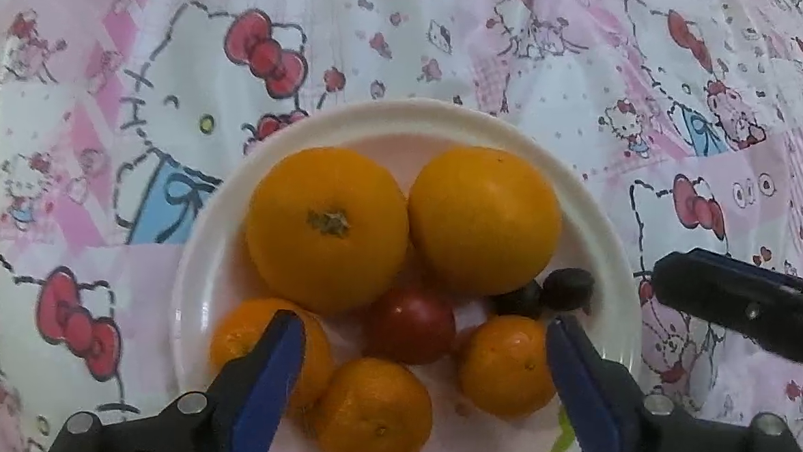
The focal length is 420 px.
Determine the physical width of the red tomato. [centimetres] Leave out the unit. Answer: 3.6
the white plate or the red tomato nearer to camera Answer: red tomato
